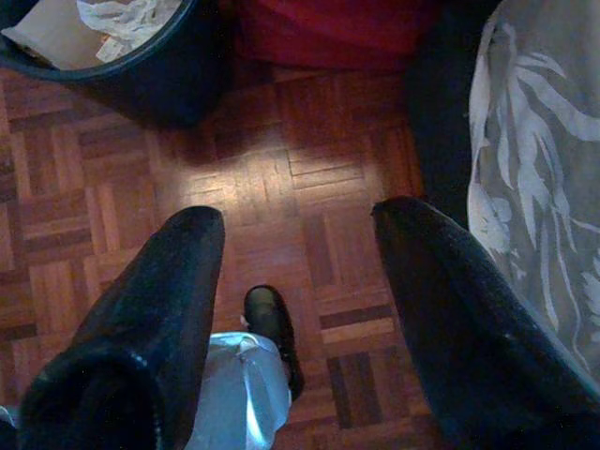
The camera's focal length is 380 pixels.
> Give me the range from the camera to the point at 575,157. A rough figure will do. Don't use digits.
Twelve inches
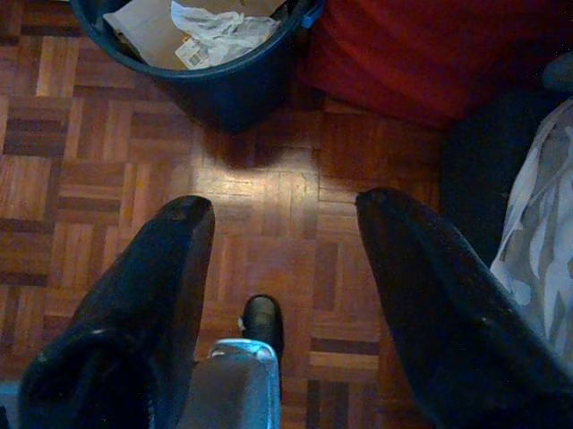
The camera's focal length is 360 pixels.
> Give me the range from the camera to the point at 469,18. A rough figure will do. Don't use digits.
Fifteen inches
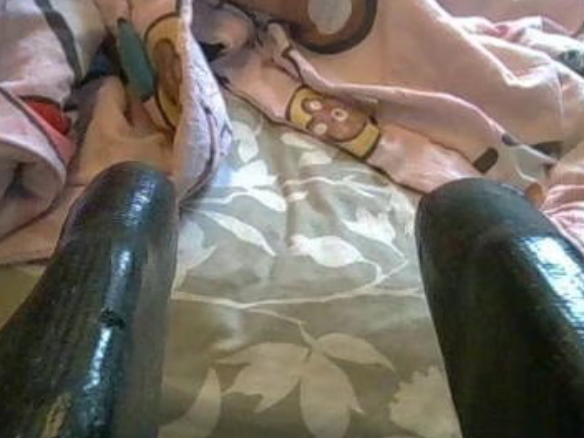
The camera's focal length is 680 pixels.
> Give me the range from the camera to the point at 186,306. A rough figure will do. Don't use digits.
Fourteen inches
